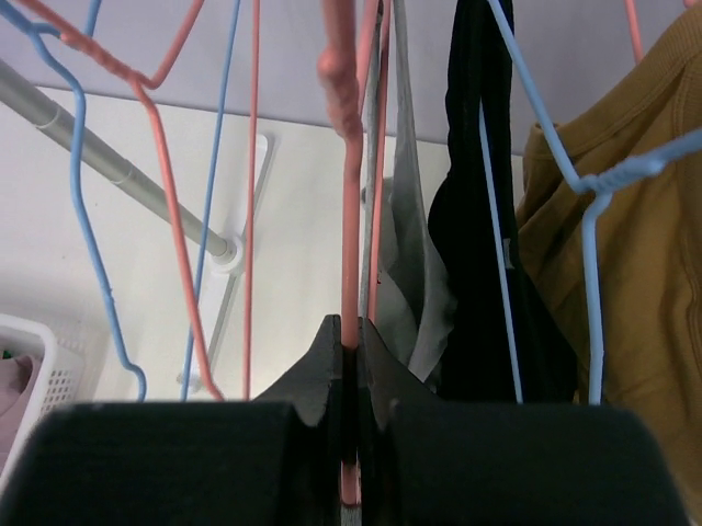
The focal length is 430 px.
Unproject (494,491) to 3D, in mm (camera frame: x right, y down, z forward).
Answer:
(10, 15, 29)

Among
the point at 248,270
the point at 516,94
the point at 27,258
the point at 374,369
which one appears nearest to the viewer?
the point at 374,369

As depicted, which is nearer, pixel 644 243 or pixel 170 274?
pixel 644 243

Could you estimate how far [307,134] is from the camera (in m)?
0.642

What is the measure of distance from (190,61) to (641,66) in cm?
53.4

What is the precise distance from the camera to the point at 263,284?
1.924ft

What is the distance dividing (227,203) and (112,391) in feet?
0.988

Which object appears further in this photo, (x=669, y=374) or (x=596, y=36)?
(x=596, y=36)

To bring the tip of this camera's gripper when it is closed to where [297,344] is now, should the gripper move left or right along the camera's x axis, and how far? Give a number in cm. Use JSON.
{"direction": "left", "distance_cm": 7.3}

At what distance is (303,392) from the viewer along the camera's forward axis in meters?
0.081

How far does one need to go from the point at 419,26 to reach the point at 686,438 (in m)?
0.400

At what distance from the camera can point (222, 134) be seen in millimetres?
662

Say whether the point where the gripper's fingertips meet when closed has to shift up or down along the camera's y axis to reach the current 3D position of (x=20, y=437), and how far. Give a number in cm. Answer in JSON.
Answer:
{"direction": "down", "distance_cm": 16.7}

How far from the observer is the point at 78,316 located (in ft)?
1.996

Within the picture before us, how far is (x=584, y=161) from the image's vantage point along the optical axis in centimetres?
28.7

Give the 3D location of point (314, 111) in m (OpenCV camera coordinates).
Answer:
(-0.059, -0.224, 0.614)

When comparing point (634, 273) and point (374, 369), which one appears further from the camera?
point (634, 273)

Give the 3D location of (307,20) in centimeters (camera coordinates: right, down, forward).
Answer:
(-5.0, -26.2, 45.0)

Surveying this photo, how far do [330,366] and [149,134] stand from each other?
70.6 centimetres

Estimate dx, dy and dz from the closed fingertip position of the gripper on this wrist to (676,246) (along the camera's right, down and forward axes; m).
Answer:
(0.170, -0.031, 0.073)

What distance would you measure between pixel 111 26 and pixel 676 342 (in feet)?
2.190

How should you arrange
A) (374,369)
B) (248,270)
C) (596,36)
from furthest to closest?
(248,270)
(596,36)
(374,369)

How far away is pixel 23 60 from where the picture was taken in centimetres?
67.1

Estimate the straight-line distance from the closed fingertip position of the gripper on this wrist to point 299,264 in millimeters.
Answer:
445

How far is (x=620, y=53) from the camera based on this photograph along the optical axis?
393 mm

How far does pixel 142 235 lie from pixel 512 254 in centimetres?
55.3

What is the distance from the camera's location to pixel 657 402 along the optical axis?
0.822 feet
